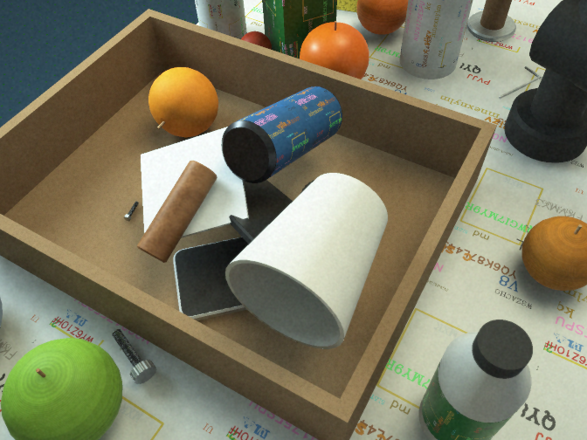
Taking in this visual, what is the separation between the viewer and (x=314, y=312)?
402mm

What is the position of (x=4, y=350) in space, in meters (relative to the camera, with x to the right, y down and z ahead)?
(-0.240, 0.109, 0.456)

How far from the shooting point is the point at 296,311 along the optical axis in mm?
405

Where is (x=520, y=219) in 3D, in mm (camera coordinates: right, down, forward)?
(216, 0, 520)

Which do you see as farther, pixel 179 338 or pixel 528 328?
pixel 528 328

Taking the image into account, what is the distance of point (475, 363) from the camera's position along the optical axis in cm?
31.5

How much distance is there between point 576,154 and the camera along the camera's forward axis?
0.552 meters

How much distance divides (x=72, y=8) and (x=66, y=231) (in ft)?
6.800

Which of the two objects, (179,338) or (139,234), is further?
(139,234)

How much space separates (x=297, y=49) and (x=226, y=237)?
26.3 cm

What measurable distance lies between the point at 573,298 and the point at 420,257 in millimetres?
161

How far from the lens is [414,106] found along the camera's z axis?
0.510 metres

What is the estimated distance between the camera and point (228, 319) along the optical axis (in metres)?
0.463

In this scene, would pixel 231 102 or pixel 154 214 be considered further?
pixel 231 102

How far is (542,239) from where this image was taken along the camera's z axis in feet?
1.466

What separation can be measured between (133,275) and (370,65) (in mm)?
379

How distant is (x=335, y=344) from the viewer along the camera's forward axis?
1.192ft

